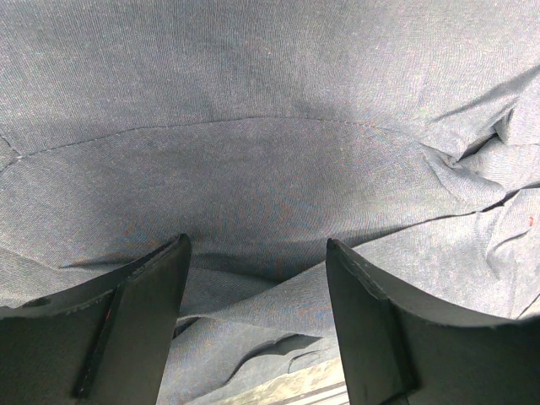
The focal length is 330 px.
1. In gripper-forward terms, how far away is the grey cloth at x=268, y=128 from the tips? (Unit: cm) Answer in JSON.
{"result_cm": 2.7}
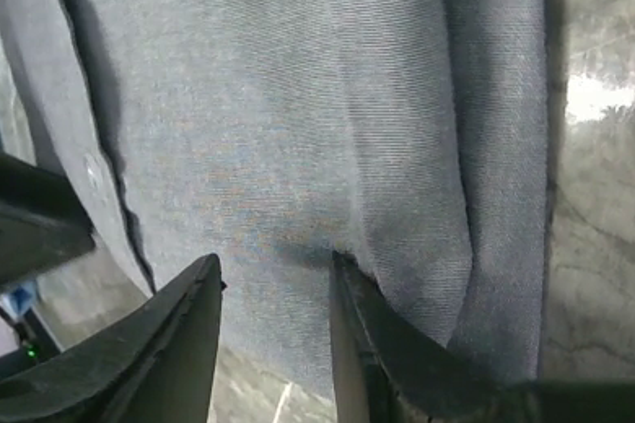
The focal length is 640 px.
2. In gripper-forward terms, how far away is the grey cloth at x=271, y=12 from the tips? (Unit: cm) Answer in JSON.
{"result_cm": 2.8}
